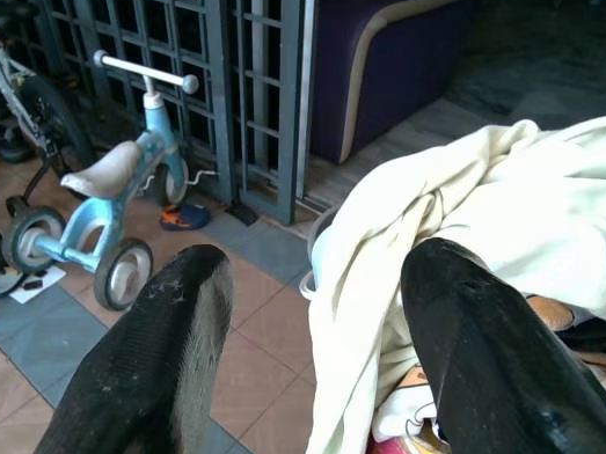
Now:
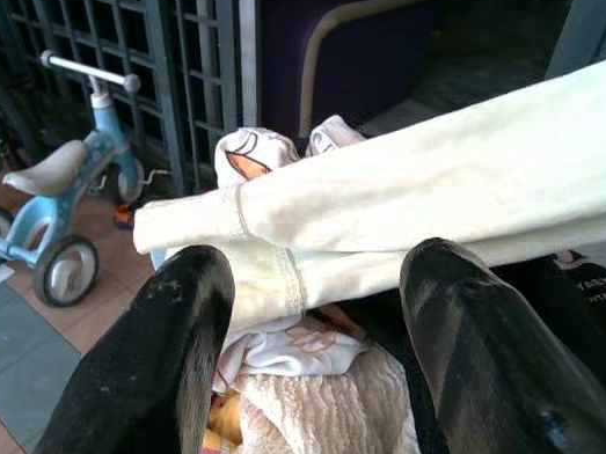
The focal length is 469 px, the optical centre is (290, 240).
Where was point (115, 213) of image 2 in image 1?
[162, 214]
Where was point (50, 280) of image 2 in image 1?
[110, 284]
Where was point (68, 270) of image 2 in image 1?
[127, 273]
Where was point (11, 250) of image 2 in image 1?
[66, 252]
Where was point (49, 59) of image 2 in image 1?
[101, 59]
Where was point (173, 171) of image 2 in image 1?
[220, 172]
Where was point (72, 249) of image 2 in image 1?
[130, 252]
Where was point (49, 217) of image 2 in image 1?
[103, 218]
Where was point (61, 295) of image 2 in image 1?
[120, 298]
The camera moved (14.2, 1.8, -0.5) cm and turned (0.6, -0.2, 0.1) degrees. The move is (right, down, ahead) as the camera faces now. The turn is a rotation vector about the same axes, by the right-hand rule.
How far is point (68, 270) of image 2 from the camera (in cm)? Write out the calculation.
In image 1: (127, 273)
Lens distortion: small
Corrected for the turn = (127, 273) rotated by (-0.6, 0.2, -0.1) degrees = (129, 278)
Shift in x = 129 - 68 = 61 px
Pixels from centre = 129 - 290 = -161 px
Depth = (focal length · move right - pixels from centre · move ahead) / shift = (469 · 14.2 - (-161) · (-0.5)) / 61 = (6659.8 - 80.5) / 61 = 6579.3 / 61 = 107.9 cm
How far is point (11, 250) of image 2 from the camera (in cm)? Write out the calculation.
In image 1: (66, 252)
Lens distortion: small
Corrected for the turn = (66, 252) rotated by (-0.6, 0.2, -0.1) degrees = (68, 257)
Shift in x = 68 - 11 = 57 px
Pixels from centre = 68 - 290 = -222 px
Depth = (focal length · move right - pixels from centre · move ahead) / shift = (469 · 14.2 - (-222) · (-0.5)) / 57 = (6659.8 - 111) / 57 = 6548.8 / 57 = 114.9 cm
